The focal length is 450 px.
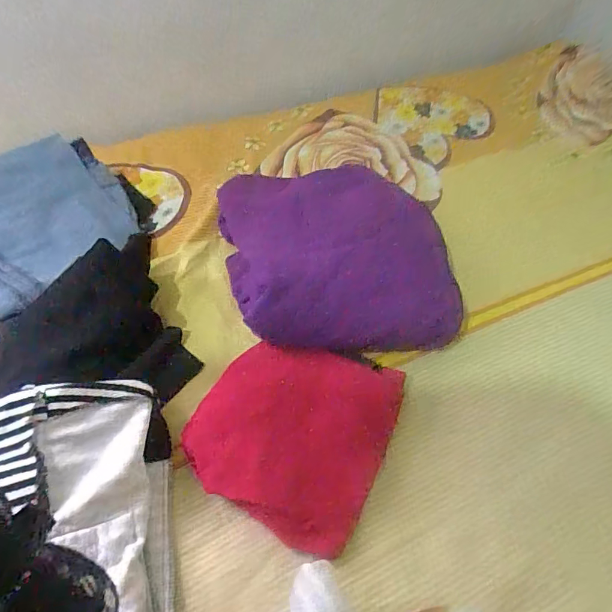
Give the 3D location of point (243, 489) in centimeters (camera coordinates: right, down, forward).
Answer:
(-5.7, 16.8, 41.6)

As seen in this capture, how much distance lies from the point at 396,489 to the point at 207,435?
0.644 feet

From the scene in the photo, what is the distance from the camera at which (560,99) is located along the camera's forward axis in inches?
35.17

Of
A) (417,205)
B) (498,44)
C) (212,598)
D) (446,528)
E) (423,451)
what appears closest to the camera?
(212,598)

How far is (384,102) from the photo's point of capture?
854mm

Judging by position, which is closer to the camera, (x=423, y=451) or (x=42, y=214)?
(x=423, y=451)

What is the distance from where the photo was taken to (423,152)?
79.5 centimetres

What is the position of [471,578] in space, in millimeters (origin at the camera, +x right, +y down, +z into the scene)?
(148, 244, 408)

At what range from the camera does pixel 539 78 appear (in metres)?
0.931

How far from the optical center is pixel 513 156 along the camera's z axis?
797 millimetres

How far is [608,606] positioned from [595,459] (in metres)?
0.137

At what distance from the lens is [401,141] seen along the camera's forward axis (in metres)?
0.797

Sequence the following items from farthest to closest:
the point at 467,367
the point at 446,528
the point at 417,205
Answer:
the point at 417,205 → the point at 467,367 → the point at 446,528

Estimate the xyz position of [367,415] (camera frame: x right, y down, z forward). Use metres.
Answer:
(0.061, 0.109, 0.454)

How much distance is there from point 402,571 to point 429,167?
0.616 metres

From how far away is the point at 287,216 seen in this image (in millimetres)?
643

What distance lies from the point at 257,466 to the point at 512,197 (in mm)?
639

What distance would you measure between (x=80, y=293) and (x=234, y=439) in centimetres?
25.2

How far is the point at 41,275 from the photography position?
1.778 feet

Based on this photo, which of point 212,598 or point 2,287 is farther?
point 2,287

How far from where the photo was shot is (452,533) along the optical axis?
43.5 centimetres

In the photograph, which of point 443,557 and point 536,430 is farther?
point 536,430

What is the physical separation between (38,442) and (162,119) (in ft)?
2.468
